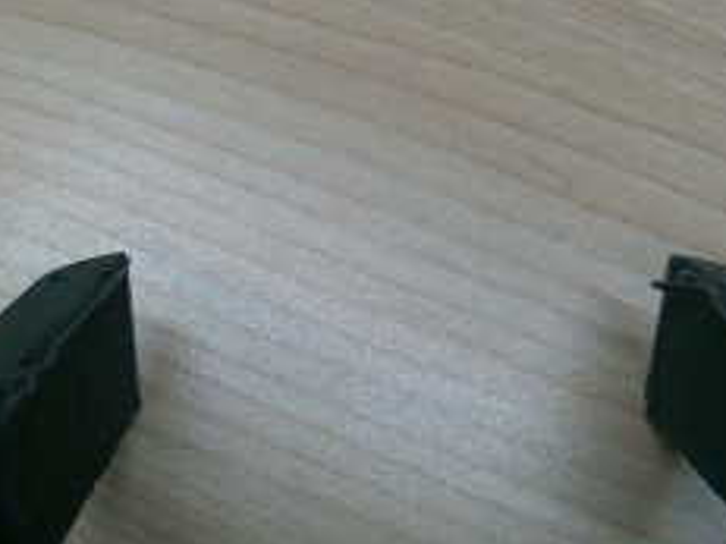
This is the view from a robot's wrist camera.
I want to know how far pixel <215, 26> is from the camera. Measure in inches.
4.9 in
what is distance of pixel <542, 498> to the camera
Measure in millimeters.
99 mm
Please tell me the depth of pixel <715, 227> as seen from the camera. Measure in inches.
4.5 in
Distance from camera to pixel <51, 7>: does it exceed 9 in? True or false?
false
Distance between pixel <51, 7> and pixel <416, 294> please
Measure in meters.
0.087 m
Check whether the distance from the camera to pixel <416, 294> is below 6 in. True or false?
true
